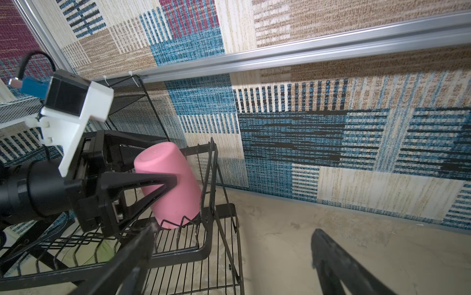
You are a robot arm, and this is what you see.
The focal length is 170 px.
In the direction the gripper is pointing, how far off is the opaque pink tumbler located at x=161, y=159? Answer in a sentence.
Looking down the gripper's axis, the fingertips are behind the opaque pink tumbler located at x=161, y=159 by 12.1 cm.
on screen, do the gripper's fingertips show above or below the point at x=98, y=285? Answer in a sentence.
In the camera image, the gripper's fingertips are above the point at x=98, y=285.
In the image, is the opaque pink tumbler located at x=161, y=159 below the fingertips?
No.
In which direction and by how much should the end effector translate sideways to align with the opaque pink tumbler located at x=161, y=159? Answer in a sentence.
The sideways correction needed to align the end effector with the opaque pink tumbler located at x=161, y=159 is 9.4 cm left.
